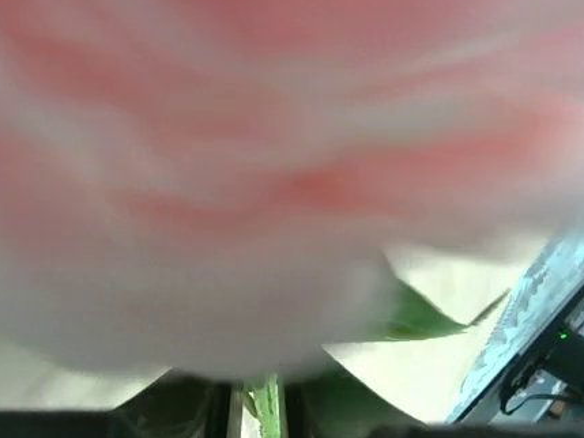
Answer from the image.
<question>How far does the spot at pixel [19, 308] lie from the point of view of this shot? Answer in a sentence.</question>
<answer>Seen from the camera, the spot at pixel [19, 308] lies at a depth of 11.3 cm.</answer>
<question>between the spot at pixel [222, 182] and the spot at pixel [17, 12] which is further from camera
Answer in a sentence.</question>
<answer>Out of the spot at pixel [222, 182] and the spot at pixel [17, 12], the one further from the camera is the spot at pixel [222, 182].</answer>
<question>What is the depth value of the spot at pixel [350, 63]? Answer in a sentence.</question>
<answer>Measured from the camera, the spot at pixel [350, 63] is 16.1 cm away.</answer>
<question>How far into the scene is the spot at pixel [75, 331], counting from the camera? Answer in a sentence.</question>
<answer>Along the camera's viewing axis, the spot at pixel [75, 331] is 12.5 cm out.</answer>
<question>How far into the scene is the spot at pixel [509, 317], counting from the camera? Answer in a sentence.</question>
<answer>The distance between the lens and the spot at pixel [509, 317] is 48.0 cm.</answer>
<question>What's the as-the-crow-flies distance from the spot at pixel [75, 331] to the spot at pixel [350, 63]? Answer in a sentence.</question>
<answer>A string stretched from the spot at pixel [75, 331] to the spot at pixel [350, 63] would measure 10.7 cm.</answer>
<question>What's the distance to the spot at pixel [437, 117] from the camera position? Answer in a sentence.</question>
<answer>In camera coordinates, the spot at pixel [437, 117] has a depth of 21.2 cm.</answer>
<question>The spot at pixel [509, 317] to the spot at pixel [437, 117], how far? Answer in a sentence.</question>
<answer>The 3D distance between the spot at pixel [509, 317] and the spot at pixel [437, 117] comes to 32.7 cm.</answer>
